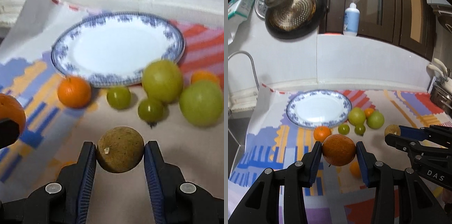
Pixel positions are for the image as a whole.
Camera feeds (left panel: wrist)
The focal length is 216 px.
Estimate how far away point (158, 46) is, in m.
0.34
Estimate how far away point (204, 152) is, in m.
0.20
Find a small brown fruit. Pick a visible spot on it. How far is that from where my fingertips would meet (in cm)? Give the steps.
Where the fingertips would meet: at (121, 149), depth ≈ 12.9 cm
Small brown fruit: at (120, 154), depth ≈ 10.7 cm
Forward = object depth - fingertip depth = 10.7 - 12.9 = -2.2 cm
Right of the fingertips ≈ -0.1 cm
Down from the fingertips ≈ -0.3 cm
Total distance = sqrt(forward^2 + right^2 + down^2) = sqrt((-2.2)^2 + (-0.1)^2 + (-0.3)^2) = 2.2 cm
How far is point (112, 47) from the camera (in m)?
0.35
